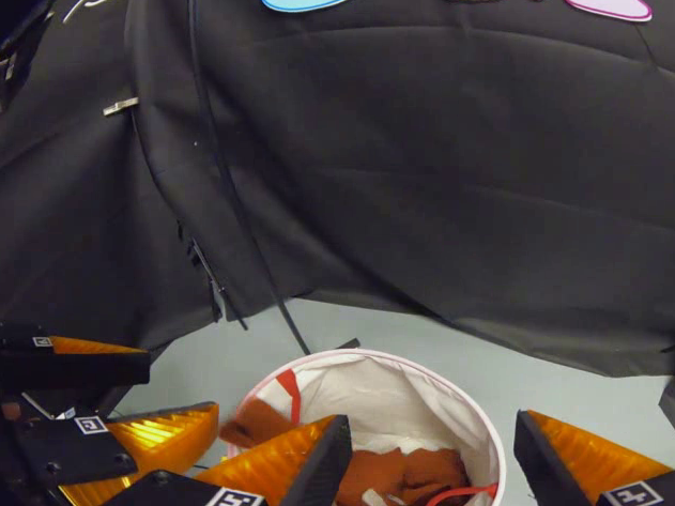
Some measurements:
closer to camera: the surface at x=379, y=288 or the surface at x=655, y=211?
the surface at x=655, y=211

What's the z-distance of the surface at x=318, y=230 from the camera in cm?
about 101.0 cm

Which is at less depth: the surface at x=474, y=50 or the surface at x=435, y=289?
the surface at x=474, y=50

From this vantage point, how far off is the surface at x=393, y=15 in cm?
about 47.5 cm

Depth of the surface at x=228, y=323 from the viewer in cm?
about 142.8 cm

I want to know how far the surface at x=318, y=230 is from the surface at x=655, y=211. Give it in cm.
about 87.3 cm

